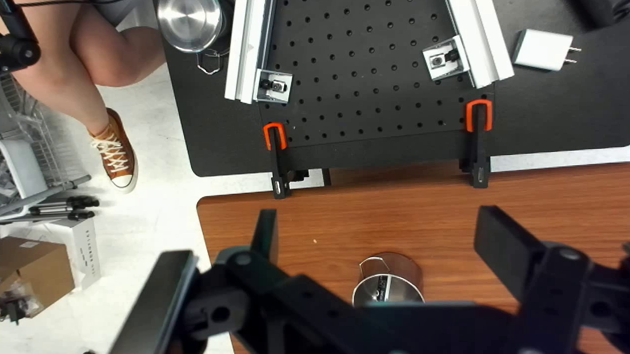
Looking through the camera, the spot at (252, 39) is about 48 cm away.
The marker seen at (383, 288) has a depth from the camera of 47 cm.
Comparing how far the spot at (67, 144) and the cup seen at (404, 267) are from the camera, the farther is the spot at (67, 144).
